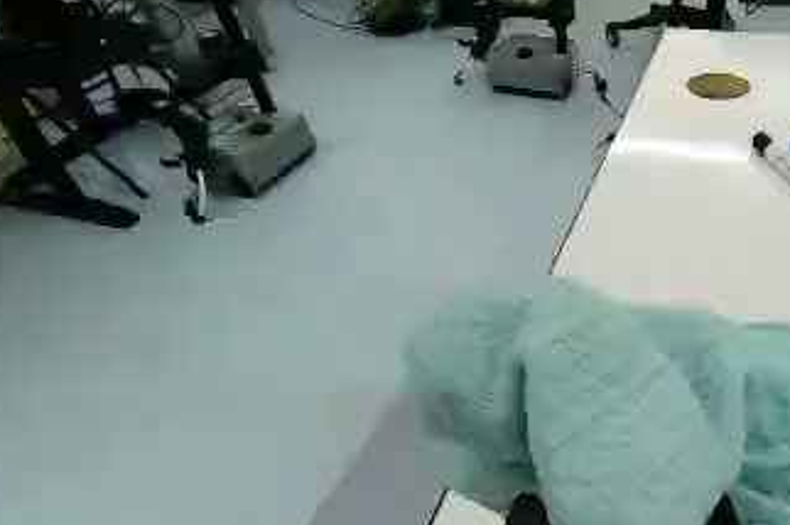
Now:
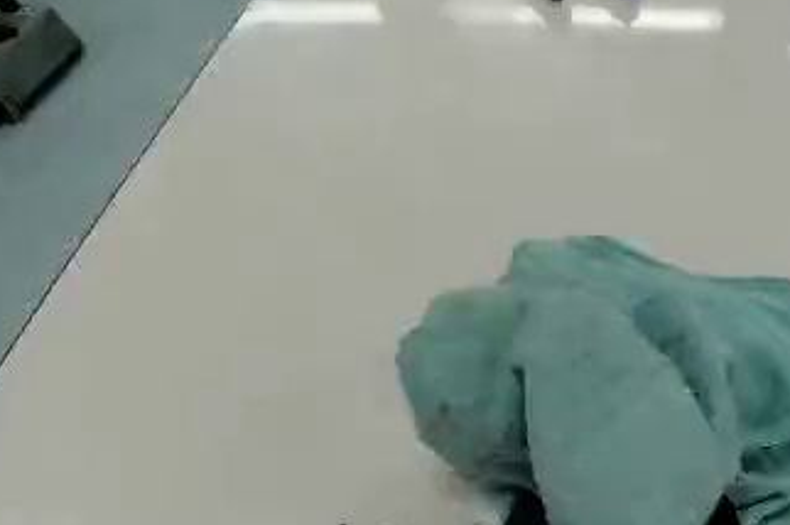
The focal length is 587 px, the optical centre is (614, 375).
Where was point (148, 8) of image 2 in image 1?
[369, 121]
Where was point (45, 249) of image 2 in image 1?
[265, 302]
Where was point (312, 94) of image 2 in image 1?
[656, 253]
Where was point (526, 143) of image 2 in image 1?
out of view
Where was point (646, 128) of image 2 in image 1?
out of view
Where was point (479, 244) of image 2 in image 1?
out of view
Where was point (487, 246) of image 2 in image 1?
out of view
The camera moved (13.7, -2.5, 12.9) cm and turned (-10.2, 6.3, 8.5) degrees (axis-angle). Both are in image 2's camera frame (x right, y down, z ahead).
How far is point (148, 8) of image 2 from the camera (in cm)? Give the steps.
In image 1: (369, 121)
Lens distortion: too large to triangulate
Depth by eye ~ 189.8 cm
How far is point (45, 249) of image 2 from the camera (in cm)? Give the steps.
In image 1: (265, 302)
Lens distortion: too large to triangulate
Depth by eye ~ 133.1 cm
